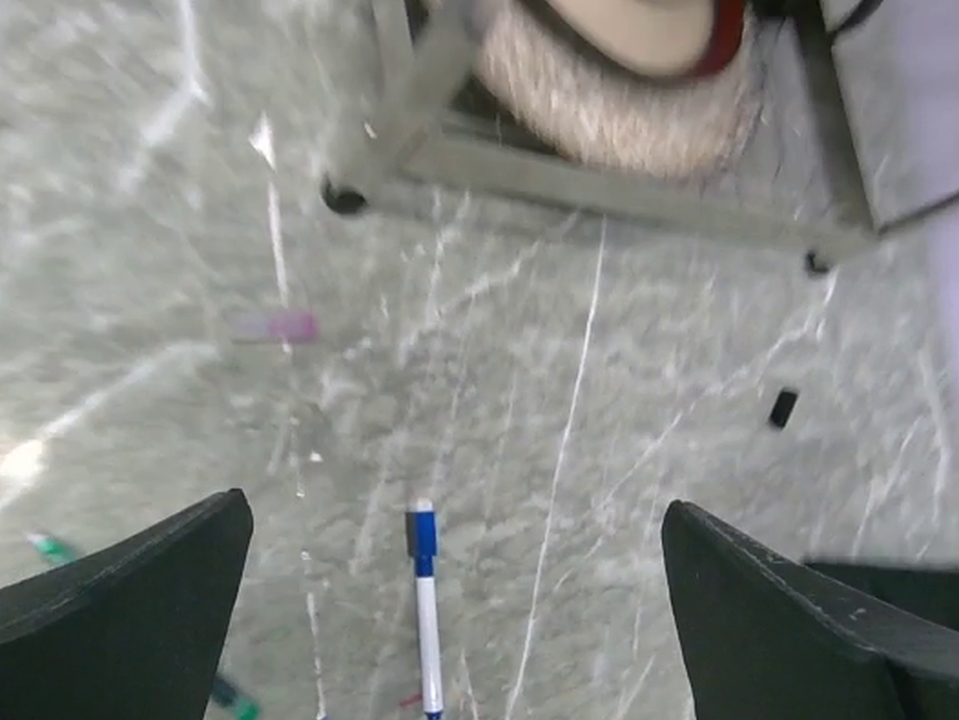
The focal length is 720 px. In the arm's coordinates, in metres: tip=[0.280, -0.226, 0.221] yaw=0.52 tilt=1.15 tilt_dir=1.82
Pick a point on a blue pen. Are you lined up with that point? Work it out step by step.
Blue pen: at (420, 516)
Where the gripper would land if it went straight down: (241, 543)
Gap right in the picture: about 0.082 m
Gap up in the picture: about 0.015 m
Picture right, in the arm's axes = (cos(yaw), sin(yaw)) = (cos(0.52), sin(0.52)) = (0.868, 0.497)
Picture up, in the arm's axes = (-sin(yaw), cos(yaw)) = (-0.497, 0.868)
Move = gap right * picture right + gap up * picture up = 0.082 * (0.868, 0.497) + 0.015 * (-0.497, 0.868) = (0.064, 0.054) m
Target = tip + move = (0.280, -0.226) + (0.064, 0.054) = (0.344, -0.172) m
Length of the move = sqrt(0.064^2 + 0.054^2) = 0.084 m
Lined up (within 0.02 m)? 0.084 >= 0.02, so no
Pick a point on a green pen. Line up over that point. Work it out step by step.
Green pen: at (51, 547)
Where the gripper would land if it went straight down: (241, 543)
Gap right in the picture: about -0.076 m
Gap up in the picture: about -0.004 m
Picture right, in the arm's axes = (cos(yaw), sin(yaw)) = (cos(0.52), sin(0.52)) = (0.868, 0.497)
Picture up, in the arm's axes = (-sin(yaw), cos(yaw)) = (-0.497, 0.868)
Move = gap right * picture right + gap up * picture up = -0.076 * (0.868, 0.497) + (-0.004) * (-0.497, 0.868) = (-0.064, -0.041) m
Target = tip + move = (0.280, -0.226) + (-0.064, -0.041) = (0.216, -0.267) m
Length of the move = sqrt((-0.064)^2 + (-0.041)^2) = 0.076 m
Lined up before the move (within 0.02 m)? 0.076 >= 0.02, so no
